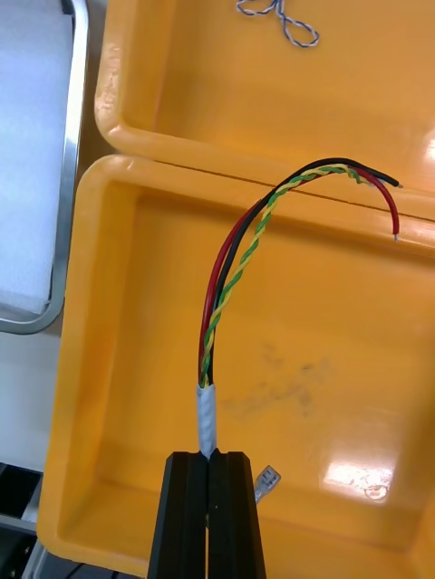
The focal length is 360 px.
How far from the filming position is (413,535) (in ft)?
1.058

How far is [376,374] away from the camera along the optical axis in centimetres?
29.5

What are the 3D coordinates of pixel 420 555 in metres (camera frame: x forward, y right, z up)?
(0.313, 0.186, -0.236)

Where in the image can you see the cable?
[249, 253]

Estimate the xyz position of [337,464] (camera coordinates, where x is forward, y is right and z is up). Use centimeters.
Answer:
(31.5, 11.3, -15.6)

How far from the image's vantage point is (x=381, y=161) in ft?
0.850

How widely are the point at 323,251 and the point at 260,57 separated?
0.147m

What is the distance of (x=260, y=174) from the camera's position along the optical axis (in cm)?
20.7

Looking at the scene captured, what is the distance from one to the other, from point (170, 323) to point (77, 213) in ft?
0.390

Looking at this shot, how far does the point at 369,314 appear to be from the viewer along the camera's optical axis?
284 mm

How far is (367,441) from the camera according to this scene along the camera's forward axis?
12.14 inches

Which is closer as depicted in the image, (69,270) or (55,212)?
(69,270)

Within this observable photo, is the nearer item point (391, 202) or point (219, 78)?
point (391, 202)

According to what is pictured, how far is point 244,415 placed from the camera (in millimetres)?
310

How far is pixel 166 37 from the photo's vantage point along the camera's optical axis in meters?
0.248

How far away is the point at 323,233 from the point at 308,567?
0.917ft

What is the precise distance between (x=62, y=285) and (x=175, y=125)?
147mm

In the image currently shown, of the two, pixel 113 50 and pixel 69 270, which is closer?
pixel 113 50
